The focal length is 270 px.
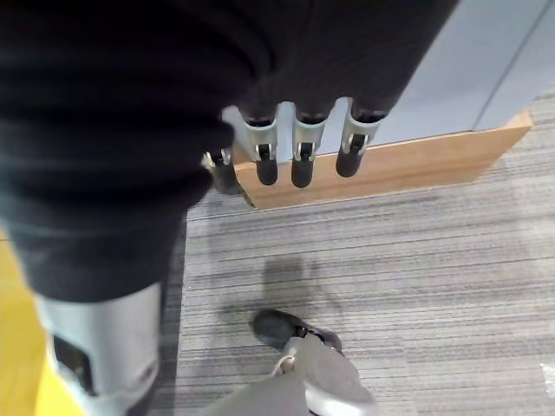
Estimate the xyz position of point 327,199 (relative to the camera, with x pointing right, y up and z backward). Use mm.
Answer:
(145, 51, -634)

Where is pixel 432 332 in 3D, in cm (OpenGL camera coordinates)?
(31.6, -21.0, -51.9)

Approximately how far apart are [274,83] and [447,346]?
0.602 m

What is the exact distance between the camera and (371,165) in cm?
50.9

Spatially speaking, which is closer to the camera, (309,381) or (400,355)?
(309,381)

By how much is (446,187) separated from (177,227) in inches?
26.85

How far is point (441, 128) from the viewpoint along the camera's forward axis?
0.411 m

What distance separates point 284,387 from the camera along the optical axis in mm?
224

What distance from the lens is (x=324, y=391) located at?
253 mm

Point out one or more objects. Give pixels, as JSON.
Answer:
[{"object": "wooden skirting board", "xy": [390, 165]}]

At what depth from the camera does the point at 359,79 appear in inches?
3.72

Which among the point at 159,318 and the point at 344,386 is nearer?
the point at 159,318

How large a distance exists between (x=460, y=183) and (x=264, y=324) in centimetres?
51.5

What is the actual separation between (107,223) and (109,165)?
0.011m

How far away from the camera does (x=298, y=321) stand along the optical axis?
21.55 inches

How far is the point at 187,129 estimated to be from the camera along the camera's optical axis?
55mm

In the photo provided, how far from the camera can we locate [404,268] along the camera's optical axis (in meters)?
0.563

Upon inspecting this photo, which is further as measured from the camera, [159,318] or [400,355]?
[400,355]
